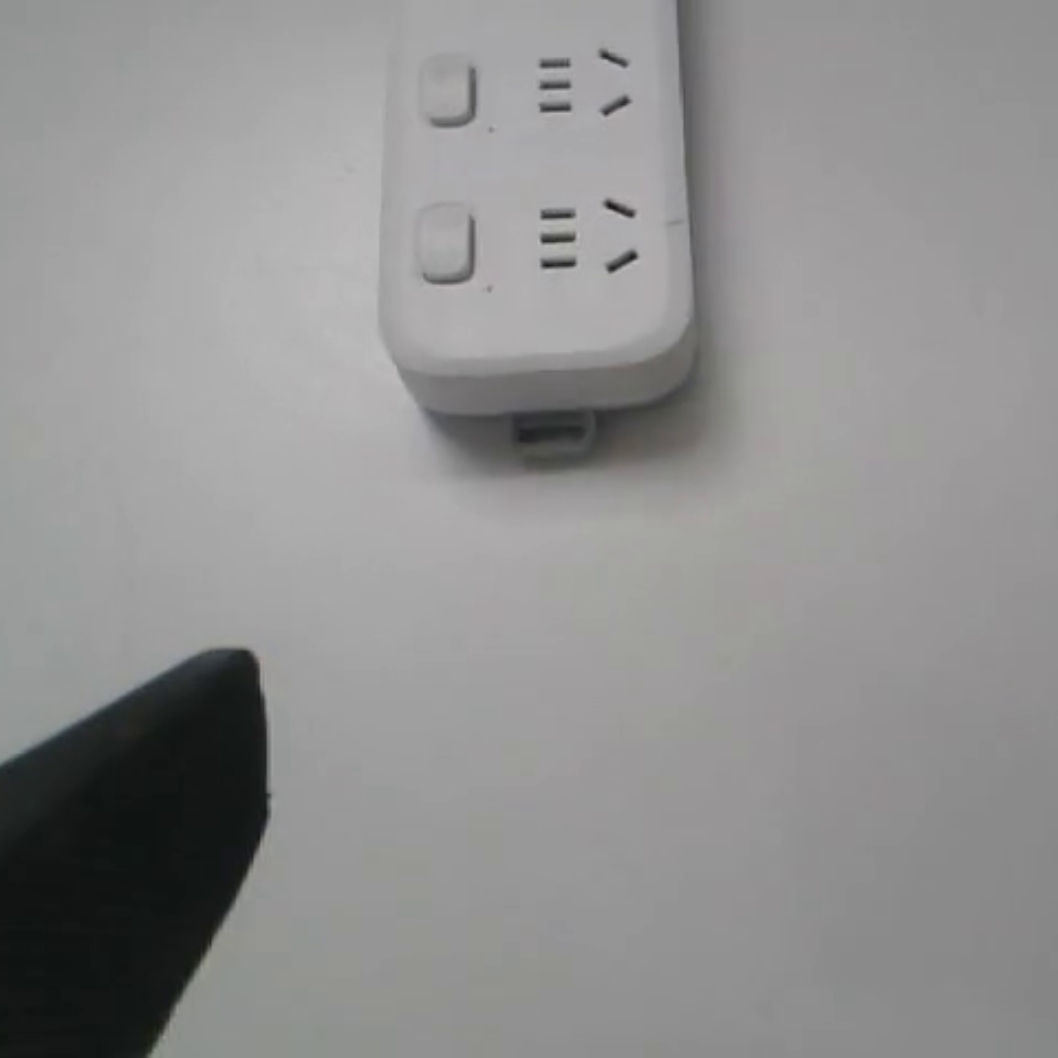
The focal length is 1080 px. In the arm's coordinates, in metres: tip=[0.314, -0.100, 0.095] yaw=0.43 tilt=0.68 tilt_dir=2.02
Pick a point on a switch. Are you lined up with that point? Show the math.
Switch: at (446, 225)
Where the gripper would land if lowered vertically: (689, 807)
Gap right in the picture ~ -0.055 m
Gap up in the picture ~ 0.123 m
Picture right, in the arm's axes = (cos(yaw), sin(yaw)) = (cos(0.43), sin(0.43)) = (0.909, 0.417)
Picture up, in the arm's axes = (-sin(yaw), cos(yaw)) = (-0.417, 0.909)
Move = gap right * picture right + gap up * picture up = -0.055 * (0.909, 0.417) + 0.123 * (-0.417, 0.909) = (-0.101, 0.089) m
Target = tip + move = (0.314, -0.100) + (-0.101, 0.089) = (0.213, -0.011) m
Distance to move = sqrt((-0.101)**2 + 0.089**2) = 0.135 m
Lined up (within 0.02 m)? 0.135 >= 0.02, so no
